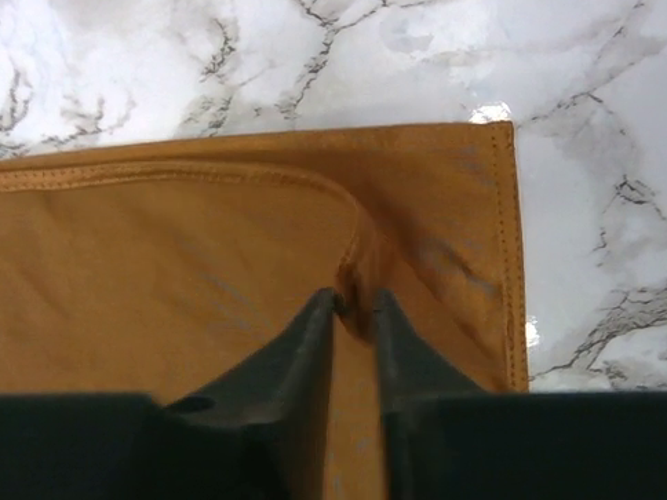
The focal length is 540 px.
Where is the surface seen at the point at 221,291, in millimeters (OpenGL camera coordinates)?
(-42, -15, -208)

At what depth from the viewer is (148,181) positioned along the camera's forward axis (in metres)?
0.201

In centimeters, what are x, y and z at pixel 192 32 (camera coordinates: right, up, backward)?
(-4.9, 7.6, -18.9)

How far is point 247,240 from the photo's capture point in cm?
20.2

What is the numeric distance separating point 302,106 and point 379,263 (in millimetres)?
62

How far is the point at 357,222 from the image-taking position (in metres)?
0.191

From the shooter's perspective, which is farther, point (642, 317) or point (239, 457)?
point (642, 317)

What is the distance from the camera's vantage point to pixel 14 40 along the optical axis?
0.197 meters

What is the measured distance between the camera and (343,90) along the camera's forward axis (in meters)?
0.187

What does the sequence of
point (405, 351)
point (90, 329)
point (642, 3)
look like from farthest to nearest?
point (90, 329)
point (642, 3)
point (405, 351)

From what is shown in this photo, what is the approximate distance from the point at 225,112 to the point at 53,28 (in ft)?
0.220

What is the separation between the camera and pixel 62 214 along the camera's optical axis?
0.208 m

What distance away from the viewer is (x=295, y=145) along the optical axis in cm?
19.3

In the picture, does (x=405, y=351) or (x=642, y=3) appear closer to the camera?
(x=405, y=351)

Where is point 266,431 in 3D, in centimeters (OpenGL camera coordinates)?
(-0.7, -2.0, -6.1)

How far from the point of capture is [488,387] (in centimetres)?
20.3

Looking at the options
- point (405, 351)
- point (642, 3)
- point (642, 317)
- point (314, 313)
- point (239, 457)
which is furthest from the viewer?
point (642, 317)

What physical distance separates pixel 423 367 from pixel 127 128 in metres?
0.155

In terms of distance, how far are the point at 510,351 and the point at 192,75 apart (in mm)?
154

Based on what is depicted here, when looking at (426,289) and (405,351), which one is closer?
(405,351)

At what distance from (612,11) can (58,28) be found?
191mm

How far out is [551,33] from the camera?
0.174 m

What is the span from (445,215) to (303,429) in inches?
4.67
